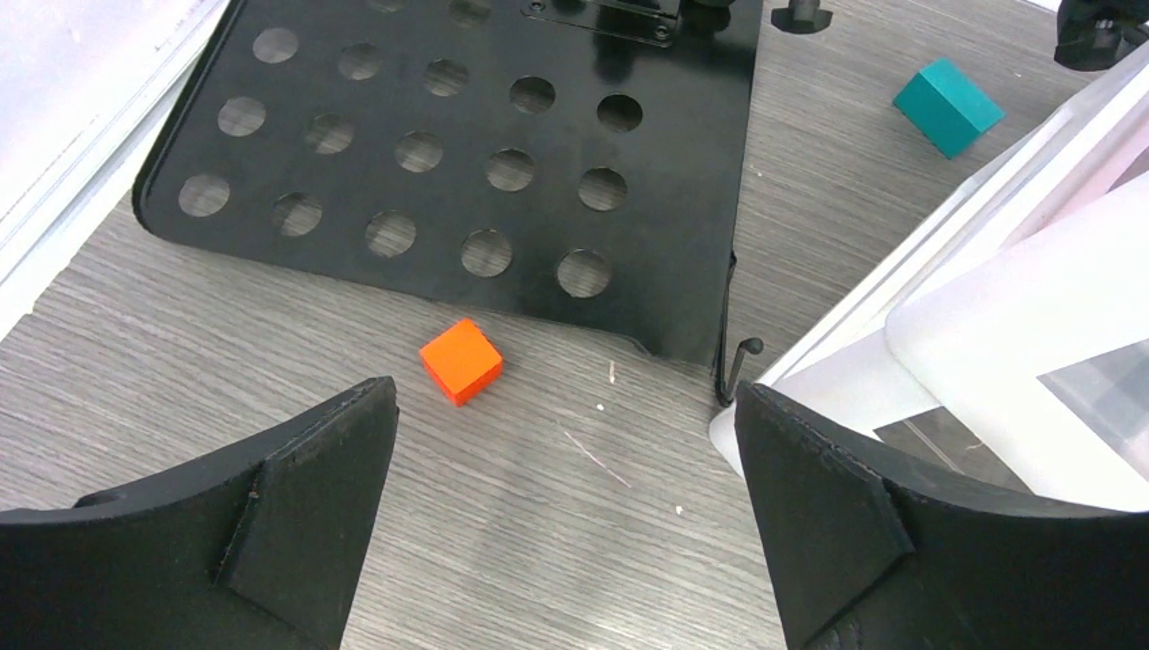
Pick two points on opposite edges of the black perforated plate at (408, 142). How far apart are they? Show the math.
Actual size ≈ 28.5 cm
Edge pixels: (174, 114), (739, 183)
Size in the image = sqrt((739 - 174)^2 + (183 - 114)^2) = 569 px
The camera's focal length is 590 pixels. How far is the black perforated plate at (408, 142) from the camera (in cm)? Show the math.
Distance from the camera = focal length * actual size / size in the image = 590 * 28.5 / 569 = 29.6 cm
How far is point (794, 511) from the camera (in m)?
0.110
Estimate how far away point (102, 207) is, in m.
0.274
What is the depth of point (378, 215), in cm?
28.2
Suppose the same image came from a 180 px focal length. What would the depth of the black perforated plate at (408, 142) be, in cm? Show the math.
Distance from the camera = focal length * actual size / size in the image = 180 * 28.5 / 569 = 9.0 cm
